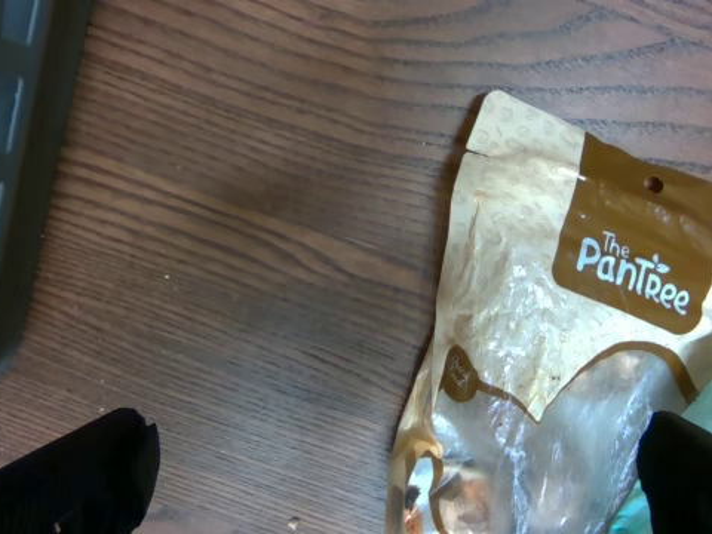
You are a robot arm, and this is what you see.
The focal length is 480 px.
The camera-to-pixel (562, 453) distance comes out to 7.3 inches.
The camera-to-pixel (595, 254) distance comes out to 6.9 inches.
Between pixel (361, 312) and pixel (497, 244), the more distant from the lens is pixel (361, 312).
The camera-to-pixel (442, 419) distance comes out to 7.9 inches.
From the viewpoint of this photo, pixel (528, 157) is 7.1 inches away.
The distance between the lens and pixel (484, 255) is 7.0 inches.
